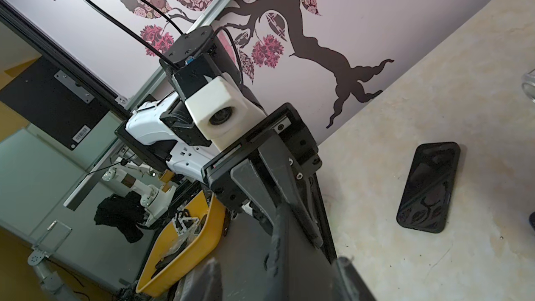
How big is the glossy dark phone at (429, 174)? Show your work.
Real size ≈ 15.1 cm
Opposite edges: (418, 230), (437, 142)
Size in pixels = √((437 - 418)² + (230 - 142)²) = 90 px
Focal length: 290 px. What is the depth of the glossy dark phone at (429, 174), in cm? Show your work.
Depth = focal length · real size / size in pixels = 290 · 15.1 / 90 = 48.7 cm
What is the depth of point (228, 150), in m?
0.248
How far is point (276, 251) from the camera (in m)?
0.123
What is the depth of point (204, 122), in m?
0.182
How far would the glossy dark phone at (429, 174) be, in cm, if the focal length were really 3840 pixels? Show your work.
Depth = focal length · real size / size in pixels = 3840 · 15.1 / 90 = 644.3 cm
